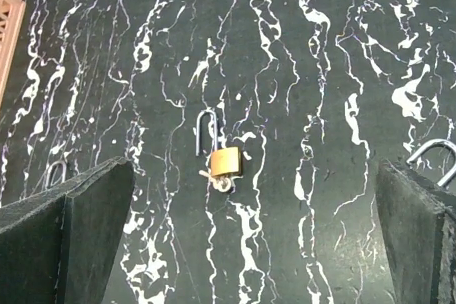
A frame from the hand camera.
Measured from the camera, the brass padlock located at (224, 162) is 42.8 cm away.
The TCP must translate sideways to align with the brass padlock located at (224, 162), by 3.9 cm to the left.
